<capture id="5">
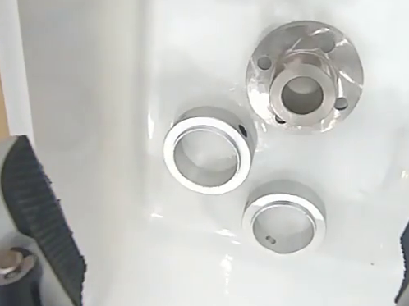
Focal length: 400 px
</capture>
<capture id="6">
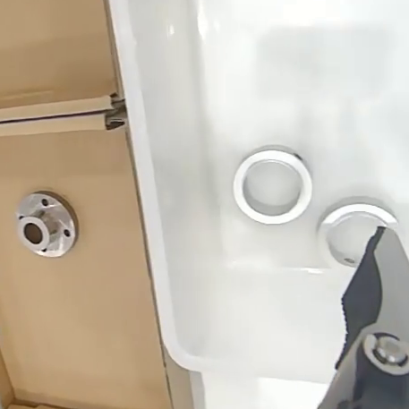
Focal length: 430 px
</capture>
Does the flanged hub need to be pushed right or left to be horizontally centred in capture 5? Left.
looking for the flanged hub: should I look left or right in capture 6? Left.
